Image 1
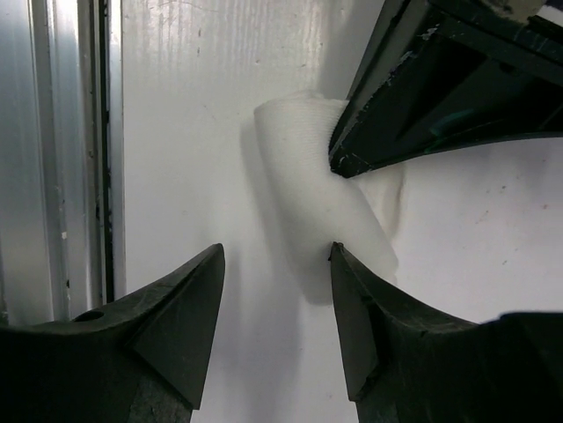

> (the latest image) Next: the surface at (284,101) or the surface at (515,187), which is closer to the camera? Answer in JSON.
{"answer": "surface at (284,101)"}
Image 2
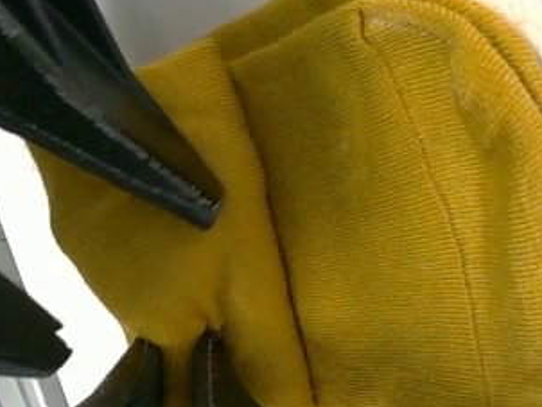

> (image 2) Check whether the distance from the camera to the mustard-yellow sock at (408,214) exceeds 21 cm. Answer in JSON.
{"answer": false}
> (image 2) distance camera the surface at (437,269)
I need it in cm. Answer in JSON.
{"answer_cm": 12.1}
